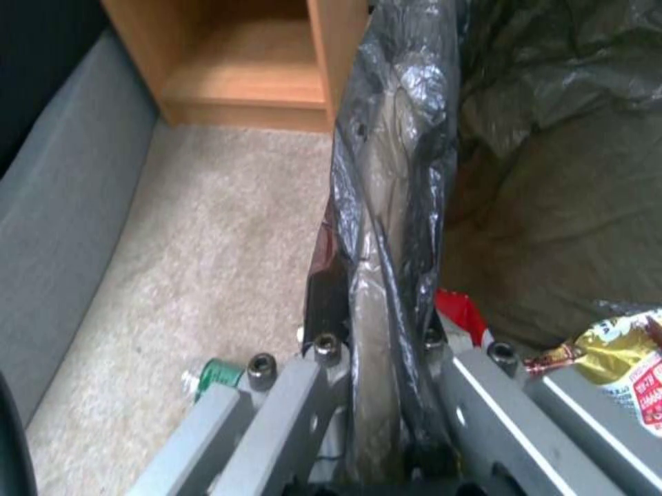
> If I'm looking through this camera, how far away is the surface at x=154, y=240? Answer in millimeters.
648
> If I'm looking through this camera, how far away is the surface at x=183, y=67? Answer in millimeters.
724
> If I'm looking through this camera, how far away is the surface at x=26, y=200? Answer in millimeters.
500
